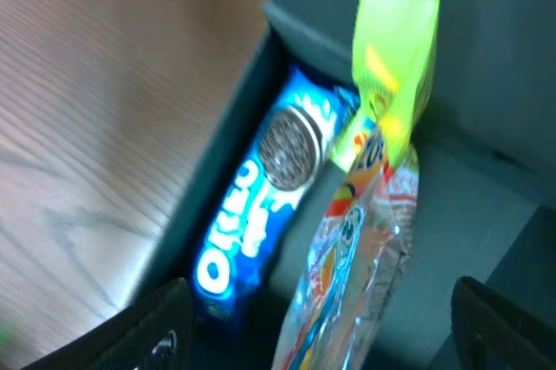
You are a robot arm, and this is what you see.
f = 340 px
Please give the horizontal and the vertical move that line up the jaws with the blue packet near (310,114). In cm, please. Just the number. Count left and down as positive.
[0.4, -2.7]
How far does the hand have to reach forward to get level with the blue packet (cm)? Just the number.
11.1
